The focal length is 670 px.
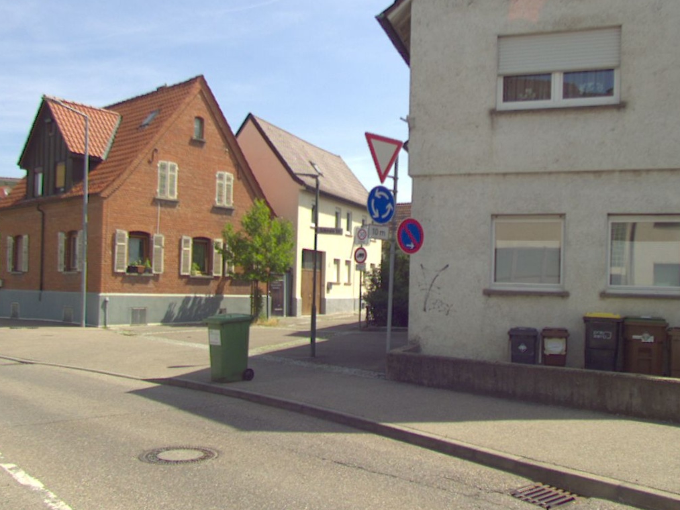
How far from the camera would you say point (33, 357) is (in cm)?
1610

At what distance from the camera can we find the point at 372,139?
34.2 feet

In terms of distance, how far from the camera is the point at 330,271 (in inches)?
1366

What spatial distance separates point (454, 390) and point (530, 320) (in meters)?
2.54

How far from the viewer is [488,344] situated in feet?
37.2

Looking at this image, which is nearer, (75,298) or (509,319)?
(509,319)

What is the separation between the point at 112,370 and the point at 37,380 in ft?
5.67

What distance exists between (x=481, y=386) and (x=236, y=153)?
2141 centimetres

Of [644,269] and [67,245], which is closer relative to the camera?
[644,269]

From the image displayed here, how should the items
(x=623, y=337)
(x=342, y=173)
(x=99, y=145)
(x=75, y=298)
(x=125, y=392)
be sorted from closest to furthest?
(x=623, y=337)
(x=125, y=392)
(x=75, y=298)
(x=99, y=145)
(x=342, y=173)

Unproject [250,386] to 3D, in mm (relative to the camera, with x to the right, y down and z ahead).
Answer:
(-1425, 2035, 10629)

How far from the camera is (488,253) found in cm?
1144

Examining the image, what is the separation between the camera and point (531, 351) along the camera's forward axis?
1068cm

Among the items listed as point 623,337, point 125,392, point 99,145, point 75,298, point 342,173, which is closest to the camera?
point 623,337

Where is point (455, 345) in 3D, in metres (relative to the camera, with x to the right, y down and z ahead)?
(2.00, 1.53, 11.54)

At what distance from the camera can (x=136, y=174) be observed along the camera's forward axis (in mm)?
25152

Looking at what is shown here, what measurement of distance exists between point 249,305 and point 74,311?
23.4 ft

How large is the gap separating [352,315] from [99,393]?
2687 cm

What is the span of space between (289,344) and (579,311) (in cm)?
1032

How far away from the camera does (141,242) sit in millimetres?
25431

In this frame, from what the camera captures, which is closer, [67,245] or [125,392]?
[125,392]

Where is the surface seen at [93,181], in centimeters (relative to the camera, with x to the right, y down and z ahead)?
(-952, -275, 2611)

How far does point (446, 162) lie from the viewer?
11686 millimetres
